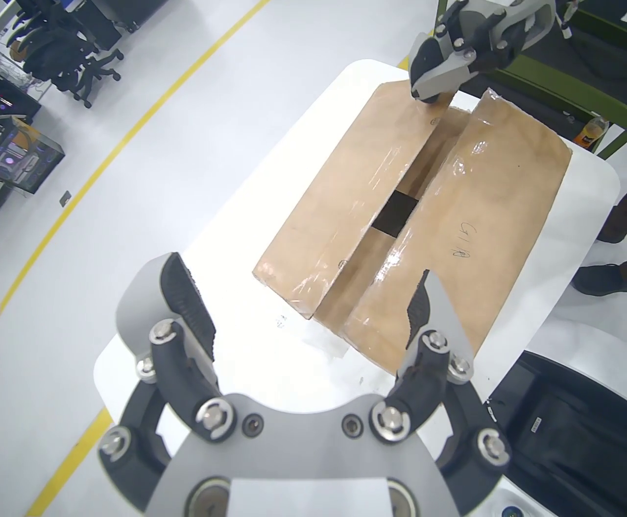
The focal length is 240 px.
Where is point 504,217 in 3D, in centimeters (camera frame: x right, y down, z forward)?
(20.0, -4.3, 22.5)

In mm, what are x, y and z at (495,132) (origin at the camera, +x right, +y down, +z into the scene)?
(215, -144, 250)

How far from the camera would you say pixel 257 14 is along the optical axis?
1.75 m

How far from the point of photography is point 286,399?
392 mm

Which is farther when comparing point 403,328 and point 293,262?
point 293,262

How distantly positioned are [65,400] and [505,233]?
2.03 metres

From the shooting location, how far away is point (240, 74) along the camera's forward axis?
5.143 feet

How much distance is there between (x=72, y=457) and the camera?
43.60 inches

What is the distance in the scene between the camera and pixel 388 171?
0.26 meters

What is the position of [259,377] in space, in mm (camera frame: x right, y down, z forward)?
(-80, 208, 412)

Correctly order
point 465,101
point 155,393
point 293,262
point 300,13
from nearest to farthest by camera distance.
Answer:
point 155,393 < point 293,262 < point 465,101 < point 300,13

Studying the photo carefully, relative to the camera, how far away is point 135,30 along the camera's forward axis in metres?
2.27

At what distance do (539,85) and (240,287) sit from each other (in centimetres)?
100.6

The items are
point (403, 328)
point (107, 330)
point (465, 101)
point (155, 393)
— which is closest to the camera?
point (155, 393)

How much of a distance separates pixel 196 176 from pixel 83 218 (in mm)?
960

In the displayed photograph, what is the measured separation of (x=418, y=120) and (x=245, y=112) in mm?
1510

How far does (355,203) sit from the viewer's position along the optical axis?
0.864 ft

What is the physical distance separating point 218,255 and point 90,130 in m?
2.43

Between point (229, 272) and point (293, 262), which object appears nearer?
point (293, 262)

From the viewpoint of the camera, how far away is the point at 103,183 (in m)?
1.62

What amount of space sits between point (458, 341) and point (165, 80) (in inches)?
100.54

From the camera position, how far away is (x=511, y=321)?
1.097 ft

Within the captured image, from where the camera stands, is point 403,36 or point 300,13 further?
point 300,13
